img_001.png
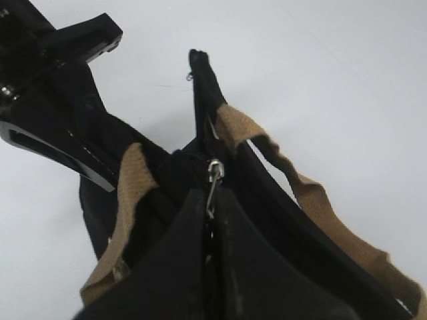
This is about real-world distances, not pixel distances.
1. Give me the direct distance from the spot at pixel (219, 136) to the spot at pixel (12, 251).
25 centimeters
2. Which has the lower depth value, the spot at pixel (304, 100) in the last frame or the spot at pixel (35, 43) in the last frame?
The spot at pixel (35, 43) in the last frame
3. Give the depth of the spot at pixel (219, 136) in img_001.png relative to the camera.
15 centimeters
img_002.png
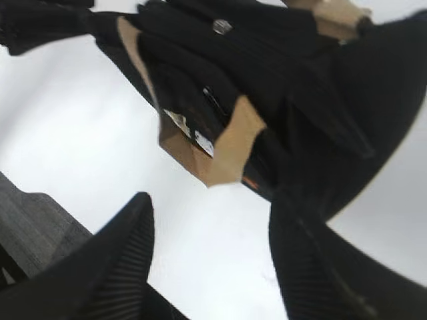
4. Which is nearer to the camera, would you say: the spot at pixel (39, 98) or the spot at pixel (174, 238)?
The spot at pixel (174, 238)
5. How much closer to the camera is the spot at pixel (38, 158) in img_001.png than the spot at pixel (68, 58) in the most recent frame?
17 centimeters
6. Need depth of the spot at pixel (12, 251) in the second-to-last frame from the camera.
29 centimeters
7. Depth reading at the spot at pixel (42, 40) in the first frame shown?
18 centimeters
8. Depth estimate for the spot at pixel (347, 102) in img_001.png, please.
39 centimeters
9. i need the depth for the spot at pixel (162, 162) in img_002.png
41 centimeters
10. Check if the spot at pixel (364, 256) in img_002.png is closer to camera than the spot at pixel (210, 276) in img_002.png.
Yes
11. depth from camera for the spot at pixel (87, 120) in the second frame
47 centimeters
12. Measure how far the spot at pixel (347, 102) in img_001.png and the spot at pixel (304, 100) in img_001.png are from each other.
5 centimeters
